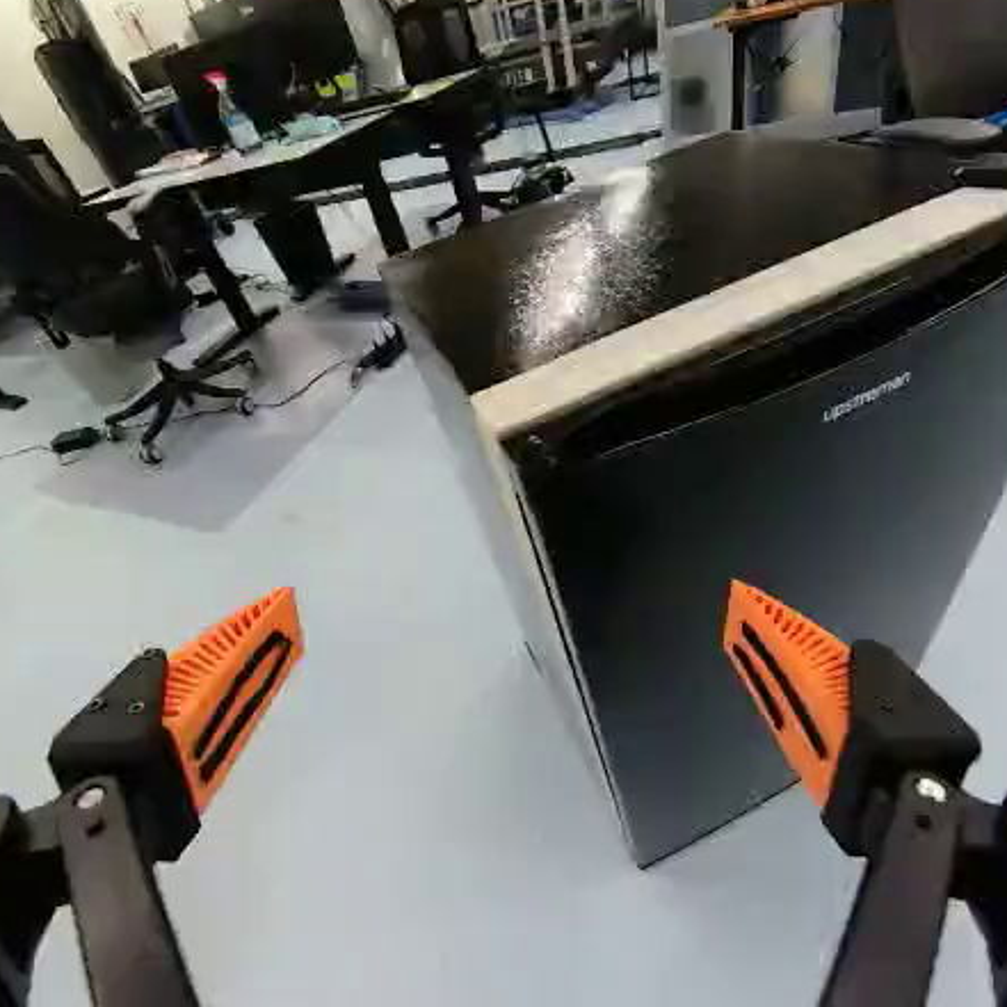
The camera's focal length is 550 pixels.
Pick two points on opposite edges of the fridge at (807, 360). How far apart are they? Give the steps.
Physical span ≈ 68.2 cm
Opposite edges: (718, 136), (924, 654)
Apparent span = √((924 − 718)² + (654 − 136)²) = 557 px
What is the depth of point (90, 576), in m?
1.689
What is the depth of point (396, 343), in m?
2.351
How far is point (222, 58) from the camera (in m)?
1.912
